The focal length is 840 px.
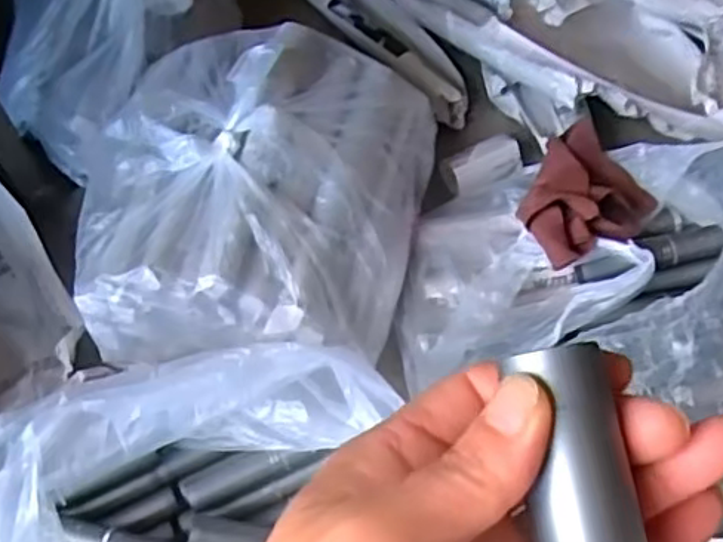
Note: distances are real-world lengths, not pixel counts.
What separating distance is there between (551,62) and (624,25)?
111 millimetres

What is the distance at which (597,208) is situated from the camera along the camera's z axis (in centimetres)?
69.3

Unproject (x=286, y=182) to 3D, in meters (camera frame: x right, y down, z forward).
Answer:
(-0.061, -0.072, 0.685)

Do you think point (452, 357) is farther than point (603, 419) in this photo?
Yes

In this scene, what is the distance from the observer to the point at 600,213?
0.706 m

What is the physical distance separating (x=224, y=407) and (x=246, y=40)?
0.329m

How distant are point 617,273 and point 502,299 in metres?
0.095

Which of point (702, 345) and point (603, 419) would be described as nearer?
point (603, 419)

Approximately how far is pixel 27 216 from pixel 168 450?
10.78 inches

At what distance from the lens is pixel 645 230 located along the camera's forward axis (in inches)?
28.99

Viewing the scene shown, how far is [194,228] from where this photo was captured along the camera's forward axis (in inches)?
26.10

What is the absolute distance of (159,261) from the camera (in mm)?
653

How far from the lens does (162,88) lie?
747 mm

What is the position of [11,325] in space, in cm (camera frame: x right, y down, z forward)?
(-31.1, 4.8, 73.4)

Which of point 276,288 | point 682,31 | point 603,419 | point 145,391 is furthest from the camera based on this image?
point 682,31

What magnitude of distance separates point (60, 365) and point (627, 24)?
622mm

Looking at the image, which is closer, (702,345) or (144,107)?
(702,345)

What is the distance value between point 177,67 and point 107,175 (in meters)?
0.130

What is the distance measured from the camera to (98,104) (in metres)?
0.760

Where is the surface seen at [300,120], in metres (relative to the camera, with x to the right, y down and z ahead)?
(-0.052, -0.127, 0.708)

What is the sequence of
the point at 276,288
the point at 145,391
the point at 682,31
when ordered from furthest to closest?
the point at 682,31 > the point at 276,288 > the point at 145,391

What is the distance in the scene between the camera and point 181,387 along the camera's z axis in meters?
0.589

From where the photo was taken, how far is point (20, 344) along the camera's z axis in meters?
0.726
